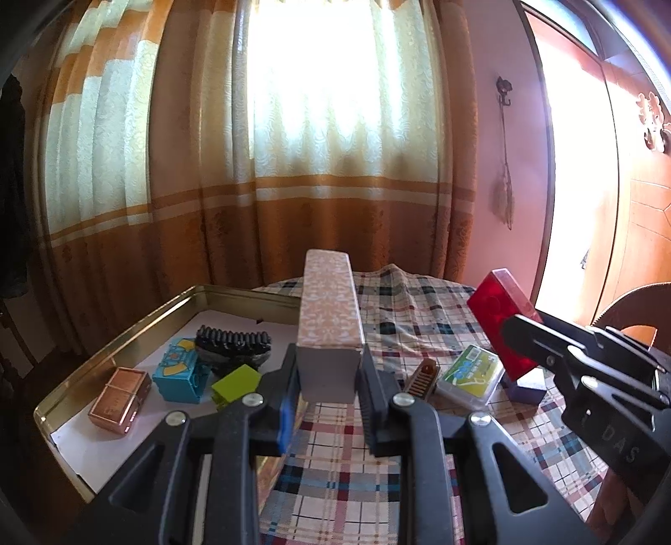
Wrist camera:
camera range to point <454, 143>: 554 millimeters
sensor-to-point <503, 105> distance: 590 millimeters
point <418, 232> z distance from camera: 695 millimeters
point <445, 375> distance to camera: 209 millimeters
point <321, 101> depth estimate: 560 millimeters
point <388, 195> depth value: 671 millimeters
point <236, 374> camera distance: 192 millimeters
